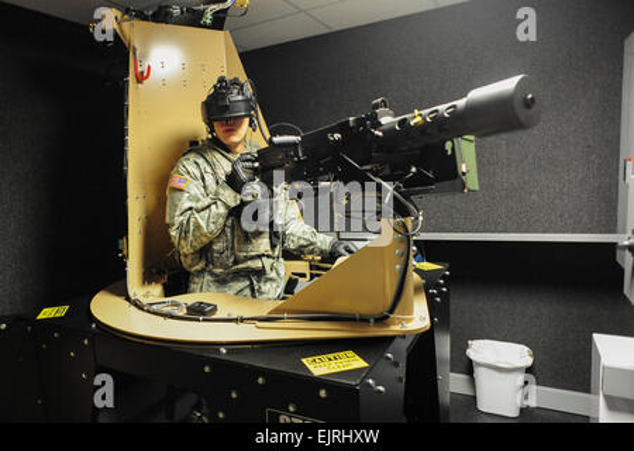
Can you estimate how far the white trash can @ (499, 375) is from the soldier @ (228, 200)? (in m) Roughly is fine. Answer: The distance is about 1.61m.
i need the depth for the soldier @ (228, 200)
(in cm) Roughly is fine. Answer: Approximately 174cm.
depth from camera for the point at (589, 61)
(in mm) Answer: Around 2231mm.
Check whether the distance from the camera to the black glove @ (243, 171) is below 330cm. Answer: yes
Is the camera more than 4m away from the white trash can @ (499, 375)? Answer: no
